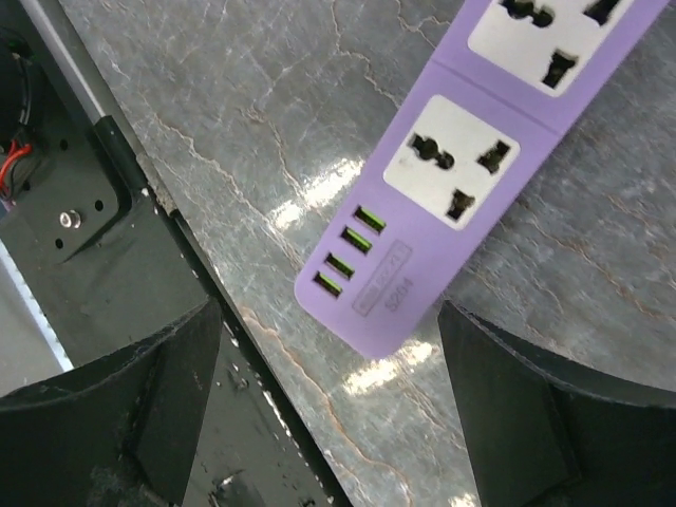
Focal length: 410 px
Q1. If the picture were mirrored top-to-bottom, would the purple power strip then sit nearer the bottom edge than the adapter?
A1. no

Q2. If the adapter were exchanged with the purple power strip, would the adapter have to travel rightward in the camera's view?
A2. no

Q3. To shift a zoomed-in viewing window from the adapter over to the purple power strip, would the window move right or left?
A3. left

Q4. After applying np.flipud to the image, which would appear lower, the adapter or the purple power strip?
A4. the adapter

